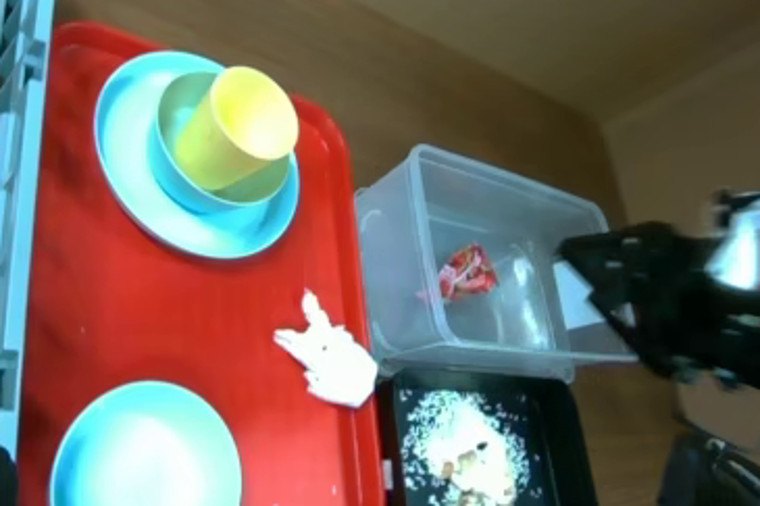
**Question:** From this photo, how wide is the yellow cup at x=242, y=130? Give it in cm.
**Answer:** 6.2

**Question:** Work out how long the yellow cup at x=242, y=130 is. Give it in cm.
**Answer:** 9.5

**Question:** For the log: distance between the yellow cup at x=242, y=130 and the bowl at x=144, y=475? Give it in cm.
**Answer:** 24.0

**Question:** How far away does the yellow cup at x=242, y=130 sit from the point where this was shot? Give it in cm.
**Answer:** 48.5

